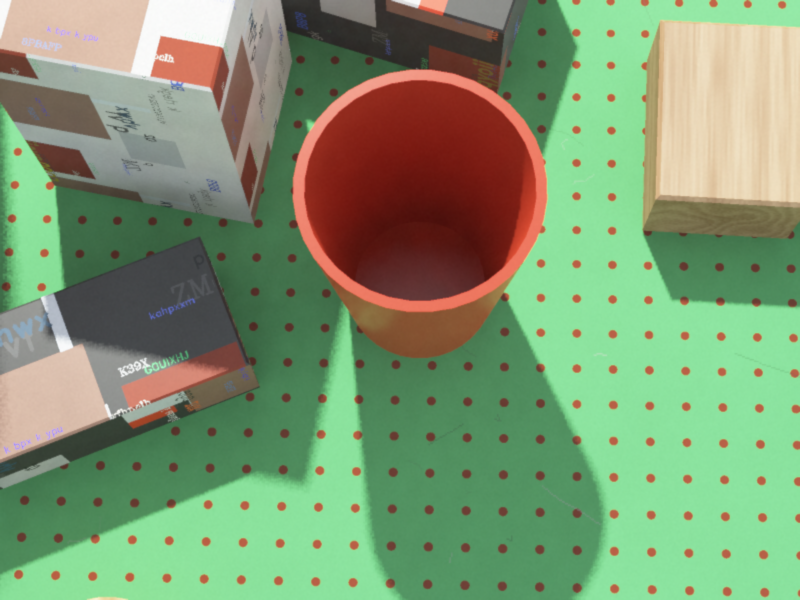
Query: How distant is the block seen at (722, 130) from the surface at (471, 260)?
Result: around 0.091 metres
Query: How distant is the surface at (465, 496) from the cup seen at (420, 205)?
Result: around 0.095 metres
Query: How distant is the surface at (685, 26) from the surface at (97, 569)?
Result: around 0.256 metres
Query: How distant is the surface at (778, 582) from the surface at (260, 139)?
Result: around 0.217 metres
Query: distance camera the block seen at (722, 130)
Result: around 0.540 metres
Query: What's the distance to the surface at (131, 436) from the camera position?
Result: around 0.551 metres
Query: Depth estimate for the surface at (778, 582), please.
Result: around 0.540 metres
